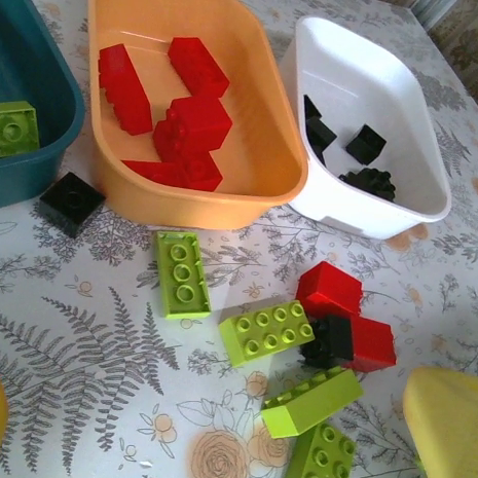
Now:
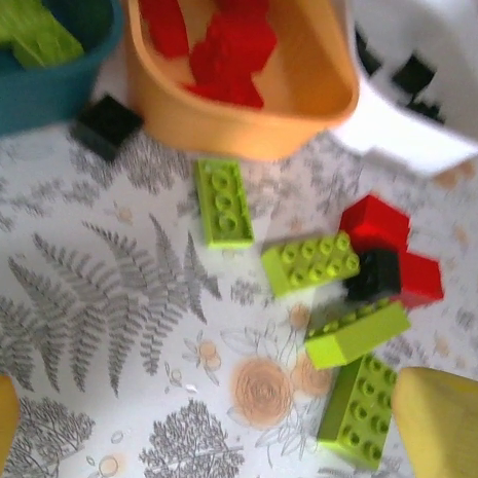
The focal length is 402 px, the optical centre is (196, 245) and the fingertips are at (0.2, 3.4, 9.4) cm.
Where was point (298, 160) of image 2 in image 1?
[257, 227]
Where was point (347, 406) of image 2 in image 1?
out of view
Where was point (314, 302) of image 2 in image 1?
[270, 370]
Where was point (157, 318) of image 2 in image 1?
[114, 391]
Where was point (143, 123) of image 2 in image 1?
[105, 200]
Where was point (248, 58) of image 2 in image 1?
[205, 138]
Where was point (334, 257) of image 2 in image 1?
[289, 325]
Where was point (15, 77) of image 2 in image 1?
out of view
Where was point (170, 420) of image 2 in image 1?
out of view
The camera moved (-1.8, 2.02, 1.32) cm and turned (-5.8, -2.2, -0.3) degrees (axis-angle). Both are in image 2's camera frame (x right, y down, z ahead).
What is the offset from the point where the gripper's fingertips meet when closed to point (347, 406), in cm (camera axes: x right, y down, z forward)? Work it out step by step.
Same point in image 1: out of view, so can't triangulate
Depth by eye ~ 23.9 cm
Right of the camera ~ 9.1 cm
Down from the camera ~ 9.7 cm
From the fingertips = (right, down, depth) - fingertips = (9.1, 9.7, 23.9) - (0.2, 3.4, 9.4) = (8.9, 6.3, 14.5) cm
Would the fingertips close on that exact spot? no
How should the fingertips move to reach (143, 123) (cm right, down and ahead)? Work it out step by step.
Same point in image 1: (105, 200)
Lens distortion: small
Corrected for the turn = (105, 200) rotated by (5.8, 2.2, 0.3) degrees = (120, 158)
Parallax in y = 158 - 123 = 35 px
Pixels from centre = 158 - 245 = -87 px
Depth = (focal length * move down - pixels from centre * move ahead) / parallax = (402 * 2.02 - (-87) * 1.32) / 35 = (812.04 - (-114.84)) / 35 = 926.88 / 35 = 26.5 cm
Right of the camera = (x - centre x) * depth / focal length = (143 - 196) * 26.5 / 402 = -3.5 cm
Down from the camera = (y - centre y) * depth / focal length = (123 - 245) * 26.5 / 402 = -8.0 cm
From the fingertips = (right, down, depth) - fingertips = (-3.5, -8.0, 26.5) - (0.2, 3.4, 9.4) = (-3.7, -11.4, 17.1) cm
Would the fingertips close on that exact spot? no
